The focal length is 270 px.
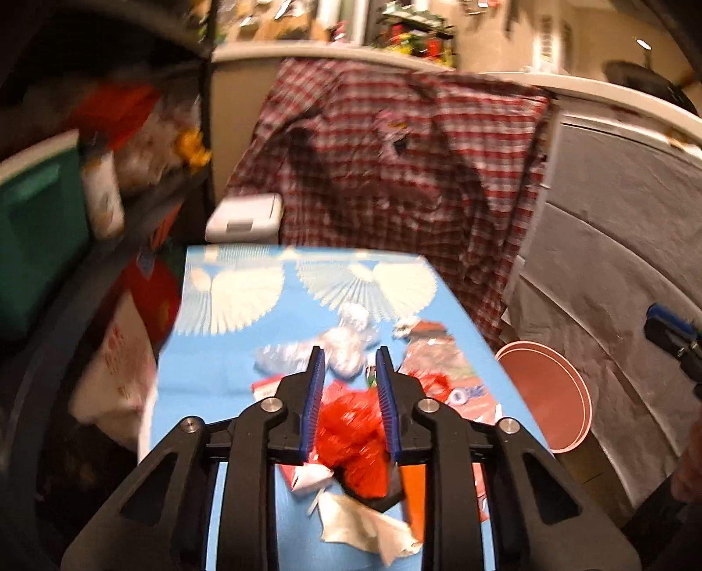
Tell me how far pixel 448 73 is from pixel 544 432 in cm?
87.5

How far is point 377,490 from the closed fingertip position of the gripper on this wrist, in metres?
0.148

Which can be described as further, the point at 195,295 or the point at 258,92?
the point at 258,92

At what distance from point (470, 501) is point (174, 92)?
3.087ft

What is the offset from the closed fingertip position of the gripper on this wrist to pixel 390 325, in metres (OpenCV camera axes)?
(0.061, 0.026, 0.287)

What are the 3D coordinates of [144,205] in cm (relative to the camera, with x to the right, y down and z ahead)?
(-38.2, -14.9, 37.5)

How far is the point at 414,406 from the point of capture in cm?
7.6

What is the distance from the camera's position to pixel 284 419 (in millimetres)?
72

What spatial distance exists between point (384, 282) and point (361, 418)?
339mm

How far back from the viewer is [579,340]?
15.75 inches

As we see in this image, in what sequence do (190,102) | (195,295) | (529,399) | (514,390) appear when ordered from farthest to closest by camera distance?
(190,102)
(529,399)
(195,295)
(514,390)

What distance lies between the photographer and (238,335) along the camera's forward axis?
1.176 feet

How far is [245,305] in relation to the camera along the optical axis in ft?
1.338

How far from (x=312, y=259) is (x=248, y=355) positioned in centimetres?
23.5

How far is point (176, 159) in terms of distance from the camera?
0.584 m

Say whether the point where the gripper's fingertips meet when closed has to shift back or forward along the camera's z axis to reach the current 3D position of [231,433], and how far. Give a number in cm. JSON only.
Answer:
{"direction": "back", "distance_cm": 6.6}

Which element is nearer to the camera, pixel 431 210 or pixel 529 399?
pixel 529 399

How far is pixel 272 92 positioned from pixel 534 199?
0.740 metres

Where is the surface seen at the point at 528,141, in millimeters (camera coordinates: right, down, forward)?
(399, -325, 447)

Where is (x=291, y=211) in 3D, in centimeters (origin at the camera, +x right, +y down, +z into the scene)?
(-18.6, -23.1, 79.5)

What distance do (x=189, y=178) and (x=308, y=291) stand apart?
1.390 feet

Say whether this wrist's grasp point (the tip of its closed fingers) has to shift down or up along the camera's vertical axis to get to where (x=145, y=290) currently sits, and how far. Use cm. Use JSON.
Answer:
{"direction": "up", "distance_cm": 2.7}

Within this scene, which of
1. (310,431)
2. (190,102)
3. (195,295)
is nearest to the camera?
(310,431)

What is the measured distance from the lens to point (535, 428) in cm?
25.2

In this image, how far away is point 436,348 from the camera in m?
0.321

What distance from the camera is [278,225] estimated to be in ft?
2.096

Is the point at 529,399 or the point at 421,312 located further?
the point at 529,399
